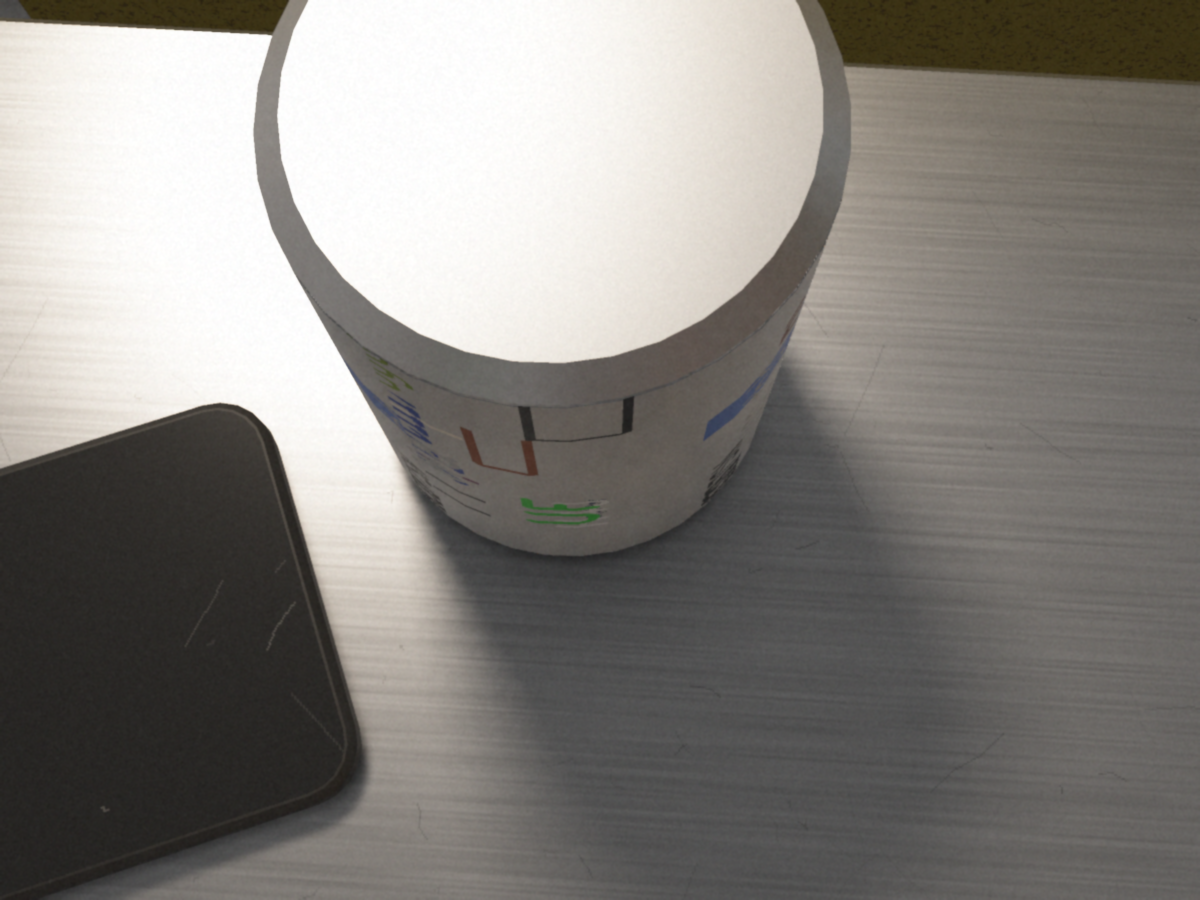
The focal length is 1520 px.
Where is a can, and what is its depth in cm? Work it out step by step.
Pixel: (557, 238)
Edges: (296, 278), (812, 278)
Size in the image = 812 - 296 = 516 px
Physical size ≈ 6.2 cm
Distance = focal length * physical size / size in the image = 1520 * 6.2 / 516 = 18.3 cm
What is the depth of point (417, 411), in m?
0.199
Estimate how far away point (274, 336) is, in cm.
29.3
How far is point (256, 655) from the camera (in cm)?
27.0
